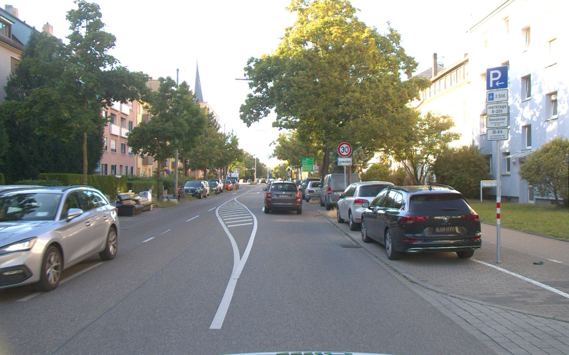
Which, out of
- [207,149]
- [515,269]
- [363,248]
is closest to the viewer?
[515,269]

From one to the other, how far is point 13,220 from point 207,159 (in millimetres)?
41810

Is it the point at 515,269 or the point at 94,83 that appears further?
the point at 94,83

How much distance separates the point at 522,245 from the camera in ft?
37.0

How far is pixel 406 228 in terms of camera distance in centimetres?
924

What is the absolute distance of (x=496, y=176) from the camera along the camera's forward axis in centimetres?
3174

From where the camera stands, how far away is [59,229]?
7295 millimetres

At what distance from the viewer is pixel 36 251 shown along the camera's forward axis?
6.82 m

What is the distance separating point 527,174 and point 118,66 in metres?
17.6

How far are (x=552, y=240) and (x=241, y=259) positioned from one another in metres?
8.15

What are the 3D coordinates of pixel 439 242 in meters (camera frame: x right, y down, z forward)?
(2.83, 1.21, 9.01)

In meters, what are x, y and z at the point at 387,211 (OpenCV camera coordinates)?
(2.15, 0.78, 10.48)

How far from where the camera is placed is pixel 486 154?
31592mm

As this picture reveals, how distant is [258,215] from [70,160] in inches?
645

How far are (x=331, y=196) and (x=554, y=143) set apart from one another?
34.0ft

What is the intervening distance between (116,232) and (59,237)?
2545 mm

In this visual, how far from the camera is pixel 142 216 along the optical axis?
2197 cm

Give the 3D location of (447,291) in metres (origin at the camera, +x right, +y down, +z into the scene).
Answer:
(2.30, 1.62, 6.94)

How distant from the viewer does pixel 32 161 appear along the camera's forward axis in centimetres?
2995

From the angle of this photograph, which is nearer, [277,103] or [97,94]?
[97,94]

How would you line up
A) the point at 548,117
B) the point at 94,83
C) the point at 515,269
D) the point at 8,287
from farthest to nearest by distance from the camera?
the point at 548,117 > the point at 94,83 > the point at 515,269 > the point at 8,287

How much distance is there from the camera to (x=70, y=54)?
1738 centimetres
